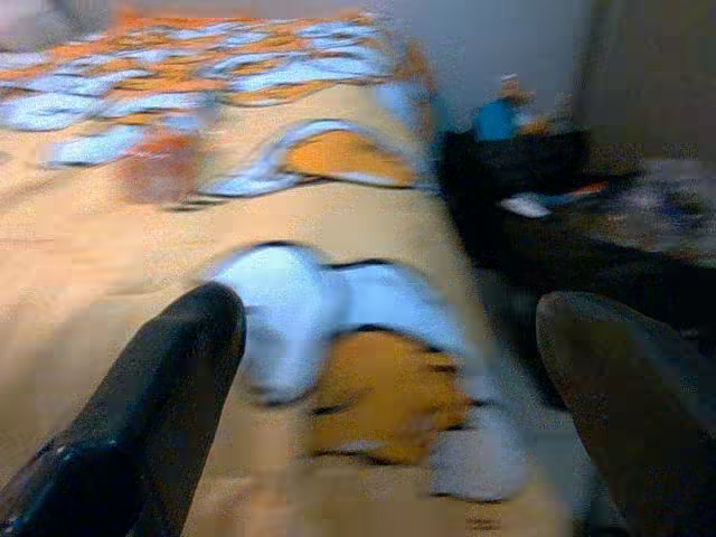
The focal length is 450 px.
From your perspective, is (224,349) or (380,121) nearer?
(224,349)

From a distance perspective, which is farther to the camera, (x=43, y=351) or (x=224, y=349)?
(x=43, y=351)

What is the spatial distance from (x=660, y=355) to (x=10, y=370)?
380mm

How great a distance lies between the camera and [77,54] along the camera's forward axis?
3.140 feet

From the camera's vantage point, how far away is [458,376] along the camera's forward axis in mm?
329

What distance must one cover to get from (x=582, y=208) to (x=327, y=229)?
2.440ft

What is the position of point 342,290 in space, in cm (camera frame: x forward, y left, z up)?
(31.0, 1.1, -1.8)

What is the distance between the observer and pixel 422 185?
471 mm

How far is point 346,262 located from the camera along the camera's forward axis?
1.063 ft

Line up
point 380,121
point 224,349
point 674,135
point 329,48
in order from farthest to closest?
point 674,135 → point 329,48 → point 380,121 → point 224,349

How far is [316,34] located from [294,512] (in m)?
0.86

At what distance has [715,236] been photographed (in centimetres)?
79.8

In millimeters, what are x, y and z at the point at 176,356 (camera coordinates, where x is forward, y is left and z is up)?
(70, 28, -14)

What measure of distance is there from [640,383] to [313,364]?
0.784ft

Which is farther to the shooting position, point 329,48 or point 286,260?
point 329,48

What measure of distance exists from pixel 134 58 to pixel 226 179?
65.9 centimetres

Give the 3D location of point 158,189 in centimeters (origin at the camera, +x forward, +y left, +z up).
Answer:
(39.0, 17.4, 6.5)

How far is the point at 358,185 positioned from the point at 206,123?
19.5 cm

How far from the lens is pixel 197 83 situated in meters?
0.66

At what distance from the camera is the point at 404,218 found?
1.269ft

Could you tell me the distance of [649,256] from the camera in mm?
792

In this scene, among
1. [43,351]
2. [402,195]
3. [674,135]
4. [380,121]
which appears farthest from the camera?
[674,135]

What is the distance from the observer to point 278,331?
29.3cm
